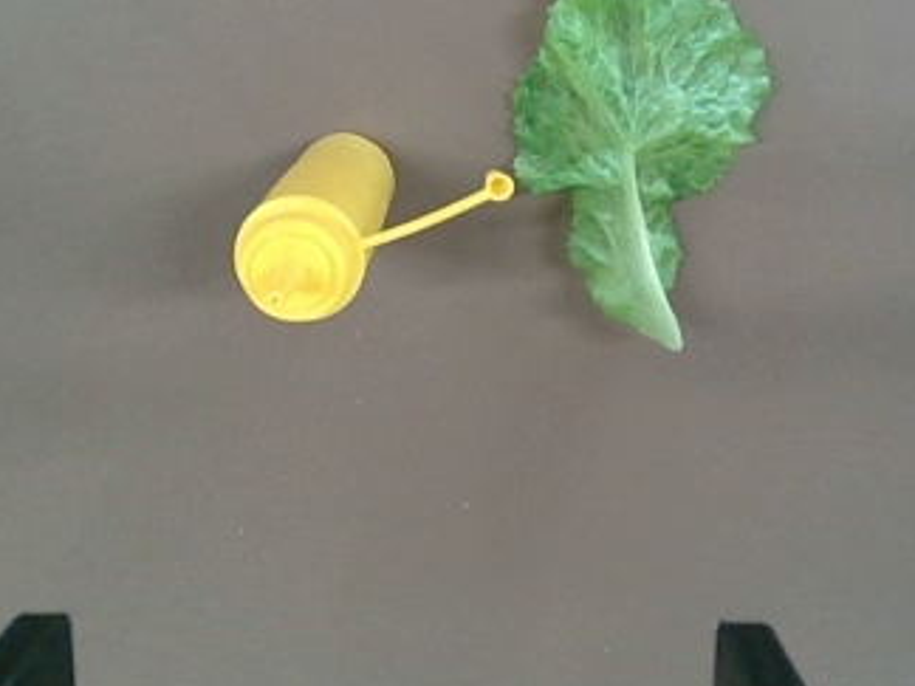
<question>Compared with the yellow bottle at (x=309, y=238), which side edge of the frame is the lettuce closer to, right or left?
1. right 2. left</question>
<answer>1.</answer>
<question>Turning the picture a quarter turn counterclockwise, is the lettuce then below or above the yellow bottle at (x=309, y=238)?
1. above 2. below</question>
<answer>1.</answer>
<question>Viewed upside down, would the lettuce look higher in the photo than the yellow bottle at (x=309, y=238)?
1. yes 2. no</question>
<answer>2.</answer>
